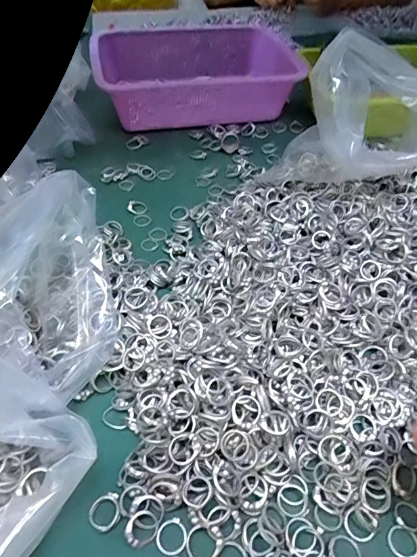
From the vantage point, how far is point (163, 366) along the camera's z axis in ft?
1.064

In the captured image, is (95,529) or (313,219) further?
(313,219)

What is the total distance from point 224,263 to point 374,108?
34.8 centimetres

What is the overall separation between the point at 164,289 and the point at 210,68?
0.531 m

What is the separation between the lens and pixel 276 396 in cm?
32.9

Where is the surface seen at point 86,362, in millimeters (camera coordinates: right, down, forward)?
(-97, 67, 340)

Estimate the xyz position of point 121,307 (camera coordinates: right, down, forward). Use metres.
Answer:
(-0.077, 0.026, 0.377)

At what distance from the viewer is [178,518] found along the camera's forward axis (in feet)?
0.913

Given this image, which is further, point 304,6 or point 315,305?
point 304,6

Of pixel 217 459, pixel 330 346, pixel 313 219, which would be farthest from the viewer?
pixel 313 219

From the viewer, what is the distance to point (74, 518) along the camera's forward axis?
0.902 feet

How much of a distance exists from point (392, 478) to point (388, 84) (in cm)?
37.7

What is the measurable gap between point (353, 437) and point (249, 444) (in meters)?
0.079

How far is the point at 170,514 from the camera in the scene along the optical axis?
28.0 centimetres

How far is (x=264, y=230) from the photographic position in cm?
44.0

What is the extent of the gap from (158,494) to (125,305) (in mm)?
159

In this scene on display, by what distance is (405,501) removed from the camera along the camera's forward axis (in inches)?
11.44

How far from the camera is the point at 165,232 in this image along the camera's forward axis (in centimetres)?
47.7

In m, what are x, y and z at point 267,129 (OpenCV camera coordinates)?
(0.089, -0.224, 0.639)

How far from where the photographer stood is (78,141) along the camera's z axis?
0.564m

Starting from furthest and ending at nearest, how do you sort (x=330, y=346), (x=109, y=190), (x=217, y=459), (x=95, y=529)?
1. (x=109, y=190)
2. (x=330, y=346)
3. (x=217, y=459)
4. (x=95, y=529)

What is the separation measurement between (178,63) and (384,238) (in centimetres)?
52.9

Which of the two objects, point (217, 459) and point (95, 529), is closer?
point (95, 529)
